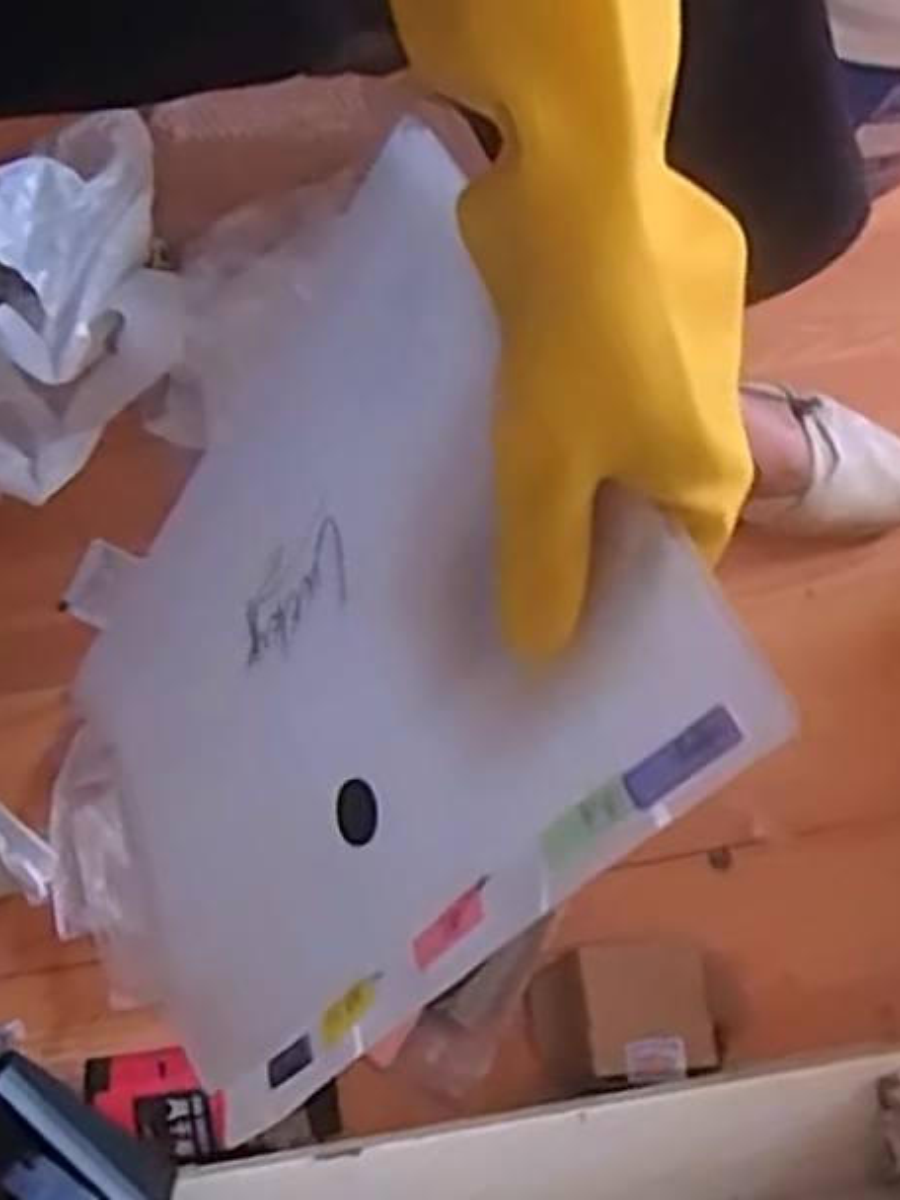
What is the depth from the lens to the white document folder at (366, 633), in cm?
49.6
